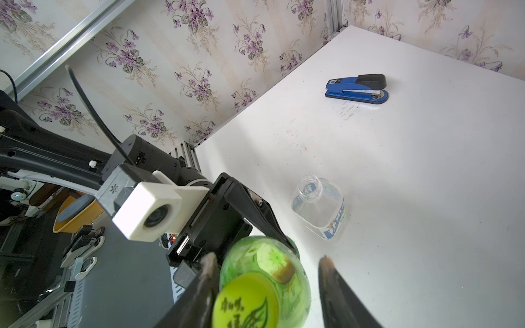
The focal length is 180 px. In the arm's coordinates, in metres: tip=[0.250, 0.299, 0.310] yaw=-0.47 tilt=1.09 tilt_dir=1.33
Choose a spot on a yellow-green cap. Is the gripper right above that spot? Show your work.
Yellow-green cap: pixel (246, 306)
Going straight down, the gripper lands at: (287, 273)
Error right in the picture ≈ -0.003 m
Error up in the picture ≈ -0.015 m
Picture right, in the arm's axes = (cos(yaw), sin(yaw)) = (cos(-0.47), sin(-0.47)) = (0.892, -0.453)
Picture up, in the arm's axes = (-sin(yaw), cos(yaw)) = (0.453, 0.892)
Move = error right * picture right + error up * picture up = -0.003 * (0.892, -0.453) + (-0.015) * (0.453, 0.892) = (-0.009, -0.012) m
Target = tip + move = (0.250, 0.299) + (-0.009, -0.012) = (0.241, 0.287) m
Distance to move = sqrt((-0.009)^2 + (-0.012)^2) = 0.015 m
Lined up (within 0.02 m)? 0.015 < 0.02, so yes
